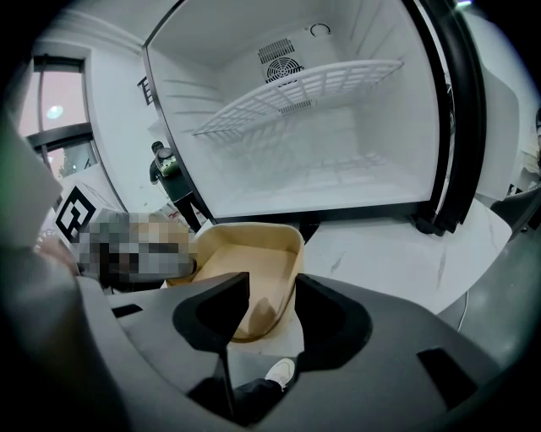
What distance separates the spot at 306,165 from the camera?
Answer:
approx. 32.8 cm
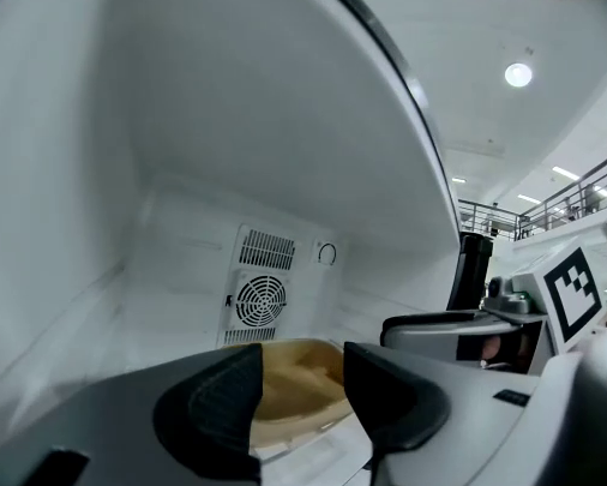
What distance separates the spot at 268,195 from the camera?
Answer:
approx. 19.7 cm
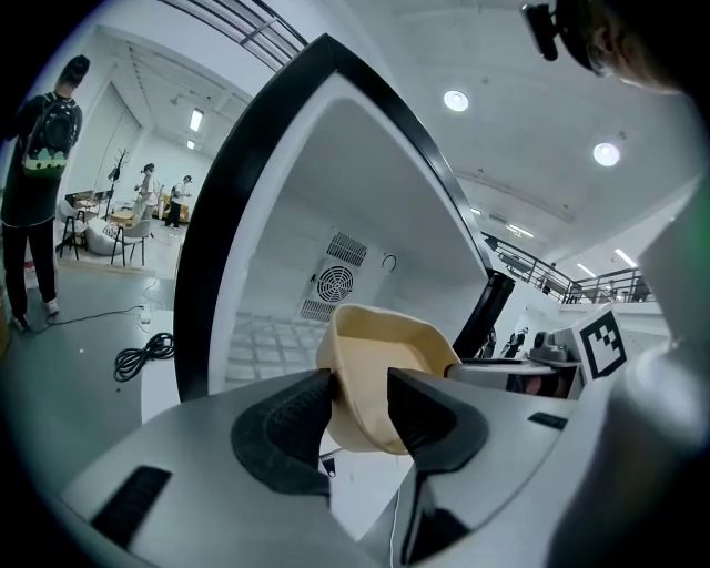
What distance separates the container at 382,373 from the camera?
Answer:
approx. 13.5 cm
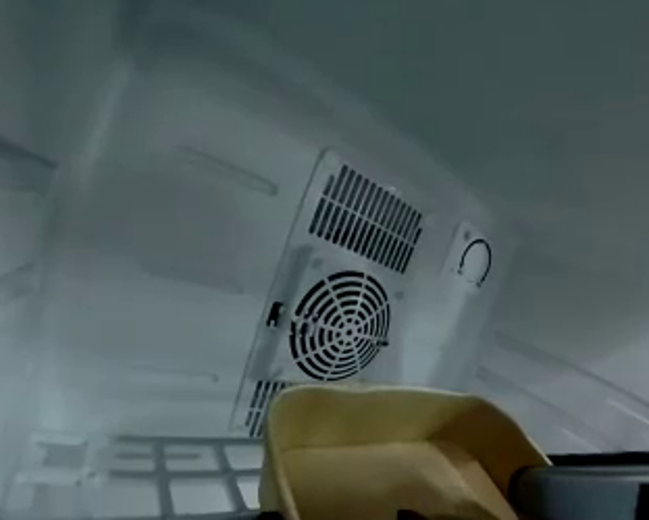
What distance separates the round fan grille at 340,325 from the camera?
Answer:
approx. 20.6 cm
